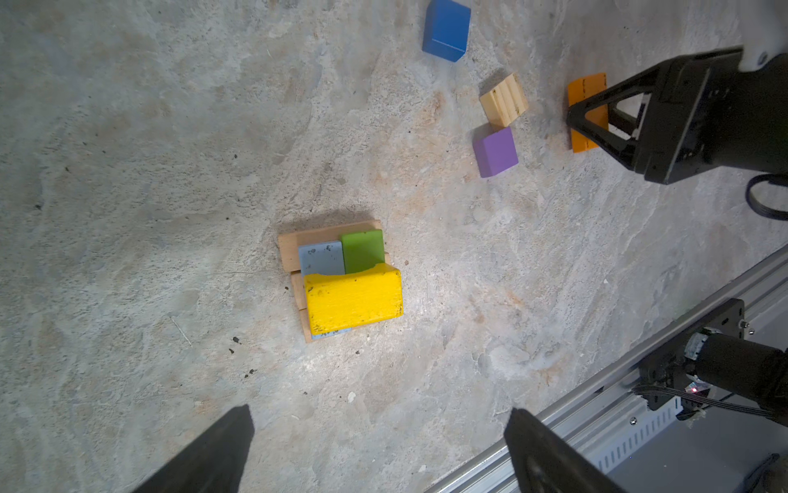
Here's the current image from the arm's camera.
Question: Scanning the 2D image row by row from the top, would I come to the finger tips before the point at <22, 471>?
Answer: yes

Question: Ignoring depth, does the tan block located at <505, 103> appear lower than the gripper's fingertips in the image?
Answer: no

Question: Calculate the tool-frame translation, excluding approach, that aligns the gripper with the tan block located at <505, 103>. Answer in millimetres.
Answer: right by 107 millimetres, then up by 96 millimetres

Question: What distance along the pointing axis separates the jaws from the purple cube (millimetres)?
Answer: 182 millimetres

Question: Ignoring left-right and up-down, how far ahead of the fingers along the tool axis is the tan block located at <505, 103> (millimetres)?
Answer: 195 millimetres

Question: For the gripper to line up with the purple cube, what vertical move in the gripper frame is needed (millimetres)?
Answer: up by 61 millimetres

